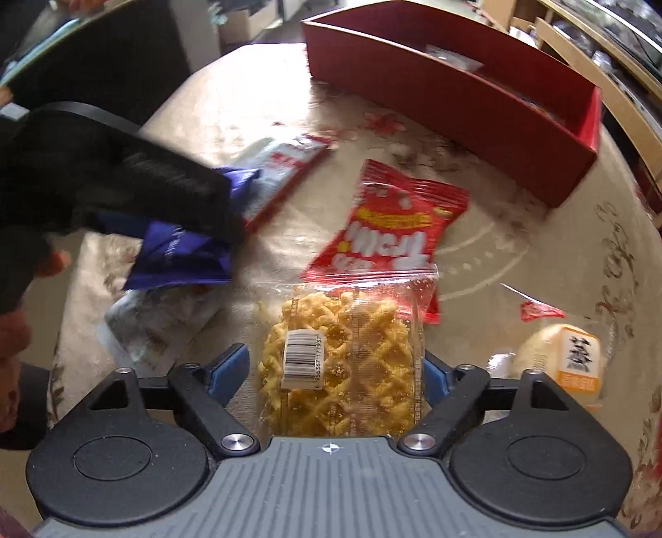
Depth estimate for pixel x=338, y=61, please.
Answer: 9.5 in
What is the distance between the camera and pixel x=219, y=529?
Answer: 1.3 in
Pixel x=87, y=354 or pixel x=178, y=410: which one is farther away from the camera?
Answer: Pixel x=87, y=354
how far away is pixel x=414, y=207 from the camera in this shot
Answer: 7.0 in
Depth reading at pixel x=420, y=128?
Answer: 9.5 in
